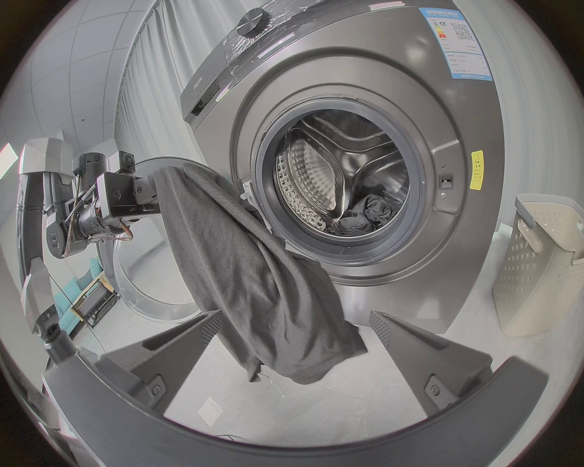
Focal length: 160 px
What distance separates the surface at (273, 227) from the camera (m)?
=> 0.407 m
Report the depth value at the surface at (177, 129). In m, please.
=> 1.004 m
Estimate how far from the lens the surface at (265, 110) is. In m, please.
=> 0.238 m
